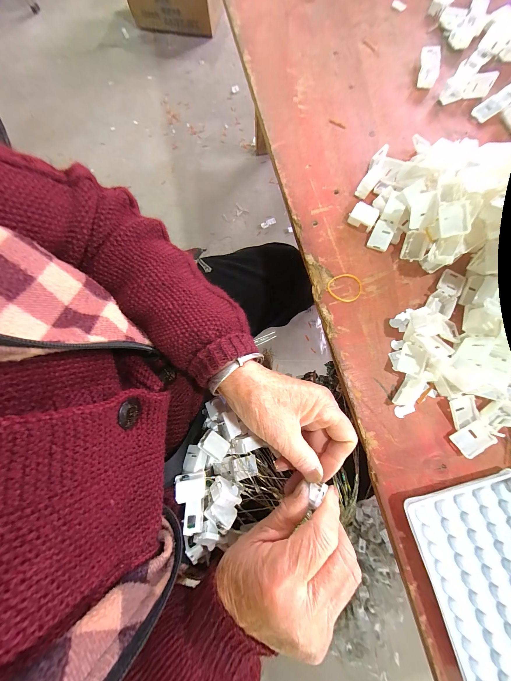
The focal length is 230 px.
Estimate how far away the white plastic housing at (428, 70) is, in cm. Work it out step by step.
Edges: (432, 45), (426, 89)
Real size: about 5.4 cm
Size in the image = sqrt((432 - 426)^2 + (89 - 45)^2) = 44 px
Distance from the camera = focal length * real size / size in the image = 230 * 5.4 / 44 = 28.2 cm
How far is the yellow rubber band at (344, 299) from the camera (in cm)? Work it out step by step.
Edges: (325, 288), (362, 288)
Real size: about 3.5 cm
Size in the image = 362 - 325 = 37 px
Distance from the camera = focal length * real size / size in the image = 230 * 3.5 / 37 = 21.8 cm
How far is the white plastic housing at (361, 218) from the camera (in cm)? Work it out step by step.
Edges: (351, 211), (375, 223)
Real size: about 2.7 cm
Size in the image = sqrt((375 - 351)^2 + (223 - 211)^2) = 27 px
Distance from the camera = focal length * real size / size in the image = 230 * 2.7 / 27 = 23.0 cm
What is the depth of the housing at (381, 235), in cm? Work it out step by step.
Edges: (388, 221), (375, 250)
Real size: about 3.1 cm
Size in the image = sqrt((388 - 375)^2 + (250 - 221)^2) = 32 px
Distance from the camera = focal length * real size / size in the image = 230 * 3.1 / 32 = 22.3 cm
